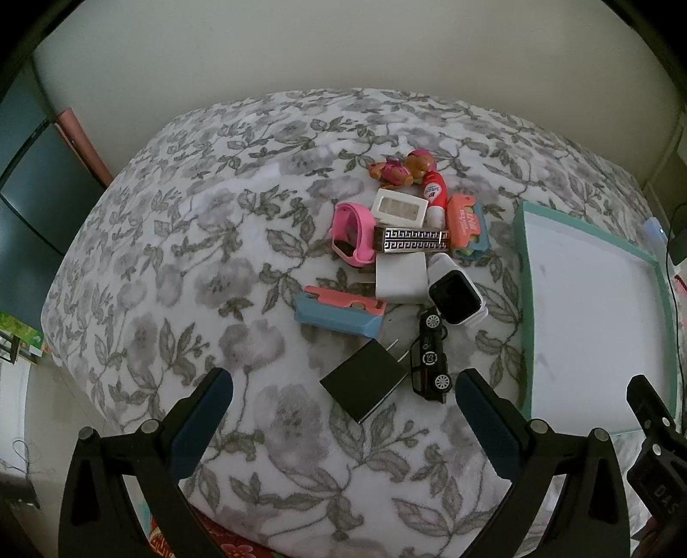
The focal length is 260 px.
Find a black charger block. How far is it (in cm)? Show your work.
Position in the image: (362, 384)
Edges: (346, 360), (385, 399)
Apparent span = sqrt((385 - 346)^2 + (399 - 360)^2) = 55 px
Actual span ≈ 3.9 cm
Depth = focal length * actual span / apparent span = 260 * 3.9 / 55 = 18.4 cm
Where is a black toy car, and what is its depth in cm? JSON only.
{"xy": [429, 360], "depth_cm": 17.2}
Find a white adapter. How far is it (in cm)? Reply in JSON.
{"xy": [401, 278], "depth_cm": 20.6}
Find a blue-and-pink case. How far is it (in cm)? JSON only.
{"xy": [339, 316], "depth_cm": 19.6}
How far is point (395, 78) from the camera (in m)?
0.398
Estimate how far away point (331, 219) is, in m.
0.271
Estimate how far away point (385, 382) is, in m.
0.174
